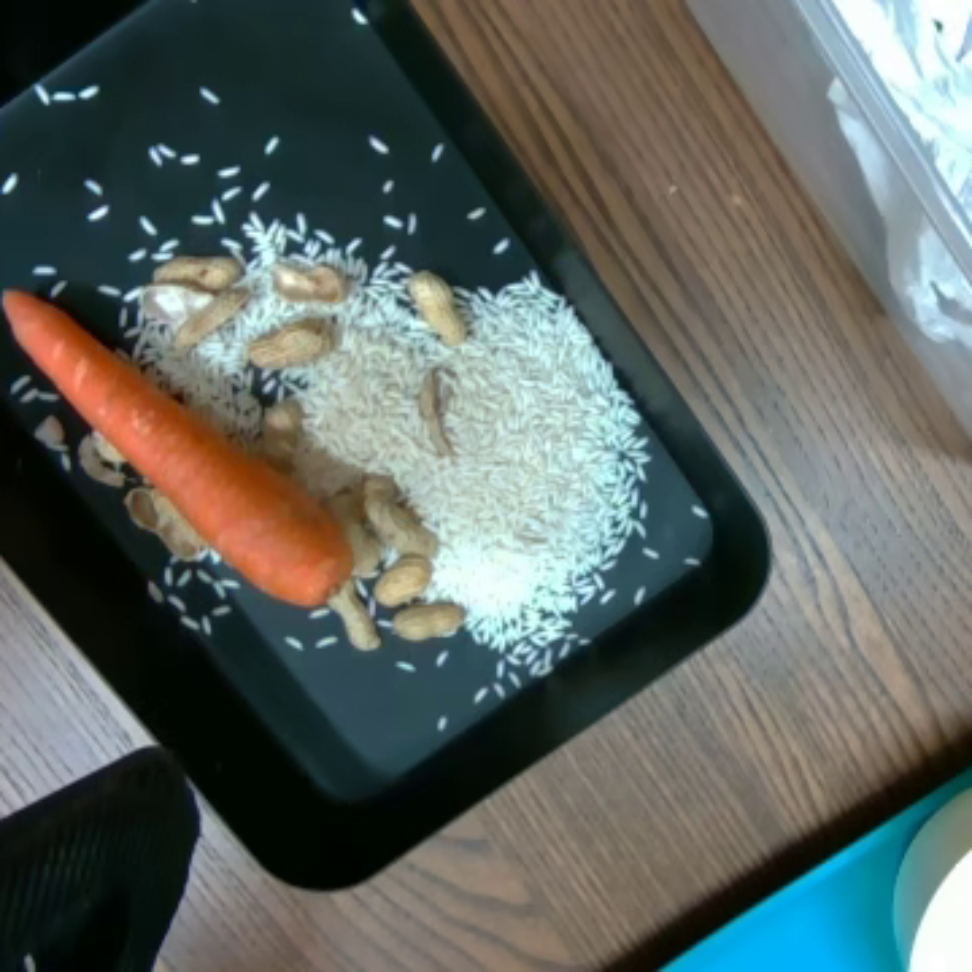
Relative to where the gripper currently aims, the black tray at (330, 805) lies 9.8cm to the left and 16.0cm down.
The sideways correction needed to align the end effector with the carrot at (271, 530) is 10.1cm to the left.
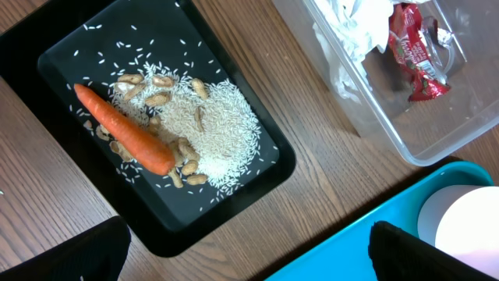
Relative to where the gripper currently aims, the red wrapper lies 15.7cm to the right and 5.0cm up.
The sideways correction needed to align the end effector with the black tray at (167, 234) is 10.0cm to the left.
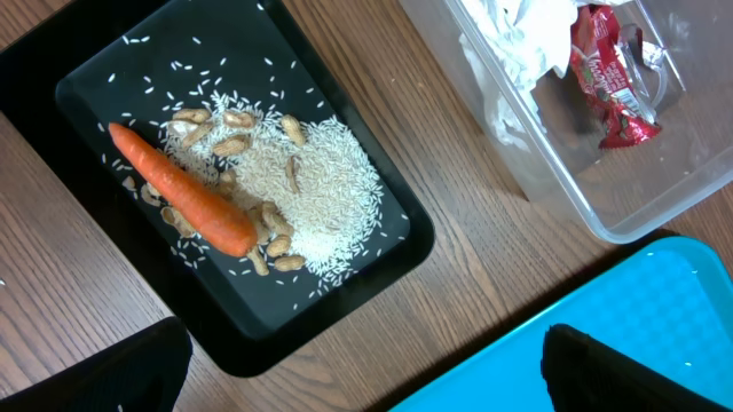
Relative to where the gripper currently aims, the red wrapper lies 17.1cm to the right and 2.0cm up.
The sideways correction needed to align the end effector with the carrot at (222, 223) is 10.3cm to the left.
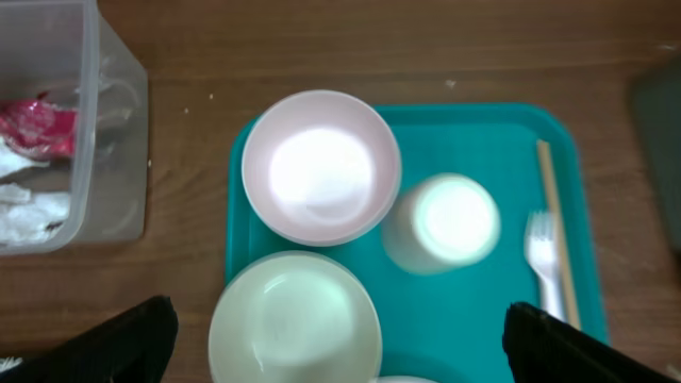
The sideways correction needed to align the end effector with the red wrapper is 25.5cm to the left.
